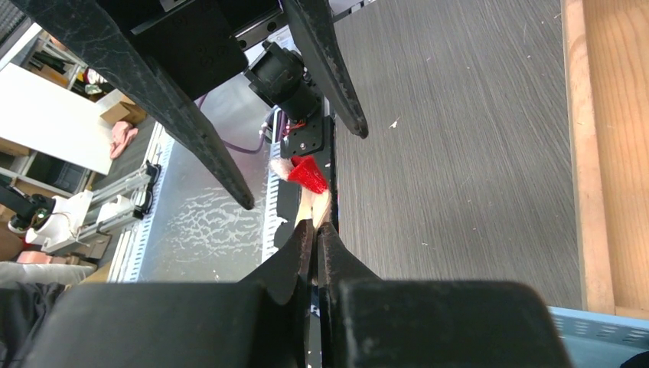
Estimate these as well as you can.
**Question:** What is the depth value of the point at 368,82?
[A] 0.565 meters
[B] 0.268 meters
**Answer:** A

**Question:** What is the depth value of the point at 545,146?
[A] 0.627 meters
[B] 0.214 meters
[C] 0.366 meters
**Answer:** C

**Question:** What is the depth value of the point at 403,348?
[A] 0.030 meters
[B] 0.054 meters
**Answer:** A

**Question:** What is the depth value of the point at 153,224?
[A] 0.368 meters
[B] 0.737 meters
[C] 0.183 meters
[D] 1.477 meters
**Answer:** B

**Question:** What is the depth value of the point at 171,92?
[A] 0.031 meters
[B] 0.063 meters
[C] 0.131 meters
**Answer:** C

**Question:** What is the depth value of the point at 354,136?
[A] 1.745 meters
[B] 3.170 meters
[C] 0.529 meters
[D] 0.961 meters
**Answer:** C

